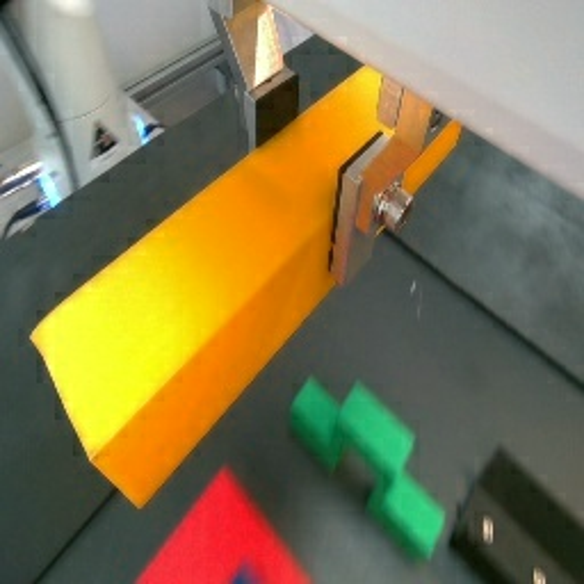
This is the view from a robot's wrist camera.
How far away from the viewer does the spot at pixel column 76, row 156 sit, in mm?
451

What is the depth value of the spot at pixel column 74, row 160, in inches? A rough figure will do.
18

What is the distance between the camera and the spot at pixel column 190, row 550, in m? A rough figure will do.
0.30

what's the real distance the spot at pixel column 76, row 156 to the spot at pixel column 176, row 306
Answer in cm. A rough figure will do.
43

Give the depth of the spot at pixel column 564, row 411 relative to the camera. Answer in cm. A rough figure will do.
42

